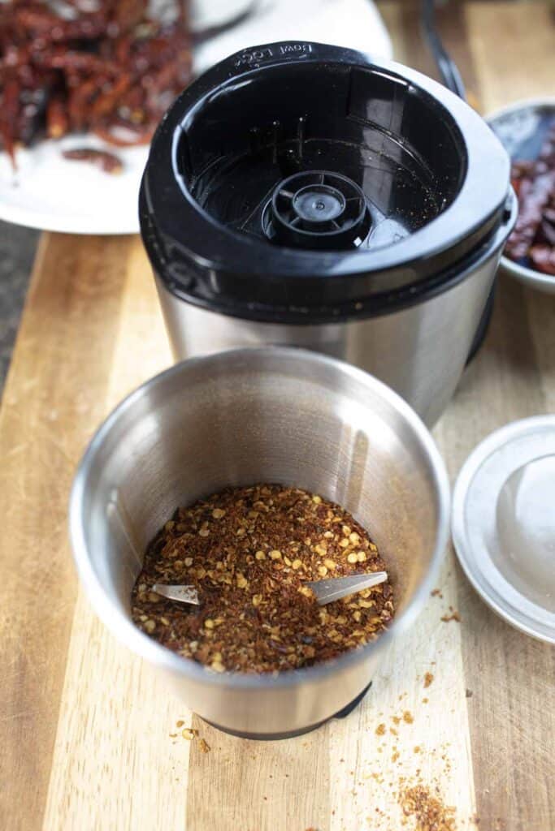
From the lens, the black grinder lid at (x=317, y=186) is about 14.0in away.
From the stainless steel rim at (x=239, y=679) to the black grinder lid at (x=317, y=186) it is 5.6in.
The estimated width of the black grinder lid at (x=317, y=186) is 4.1in.
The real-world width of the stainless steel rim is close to 3.5in.
